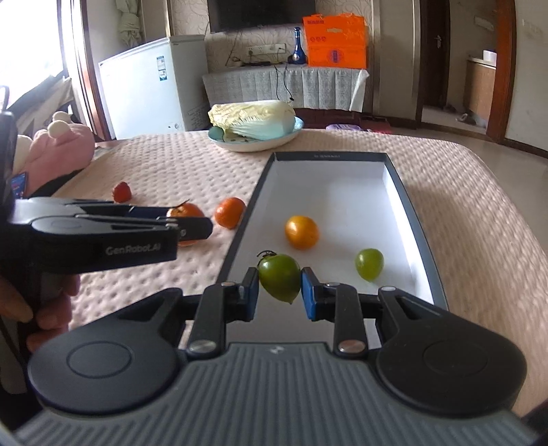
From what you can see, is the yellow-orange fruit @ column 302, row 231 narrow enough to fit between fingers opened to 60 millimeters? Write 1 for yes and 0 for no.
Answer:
1
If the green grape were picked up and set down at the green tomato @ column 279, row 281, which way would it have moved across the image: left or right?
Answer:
Left
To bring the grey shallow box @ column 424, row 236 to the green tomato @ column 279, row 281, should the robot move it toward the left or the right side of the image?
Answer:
Left
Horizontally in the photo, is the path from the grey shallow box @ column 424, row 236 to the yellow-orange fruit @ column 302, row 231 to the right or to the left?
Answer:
Left
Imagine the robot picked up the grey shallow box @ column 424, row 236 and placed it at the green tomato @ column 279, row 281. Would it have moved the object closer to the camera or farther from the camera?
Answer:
Closer
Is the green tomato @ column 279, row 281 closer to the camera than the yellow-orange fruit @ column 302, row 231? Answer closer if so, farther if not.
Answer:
Closer
